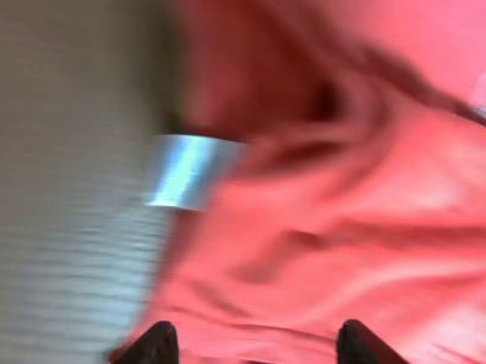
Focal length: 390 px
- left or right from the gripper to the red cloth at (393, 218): right
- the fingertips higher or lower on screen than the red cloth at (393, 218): lower
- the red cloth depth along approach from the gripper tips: 94 mm
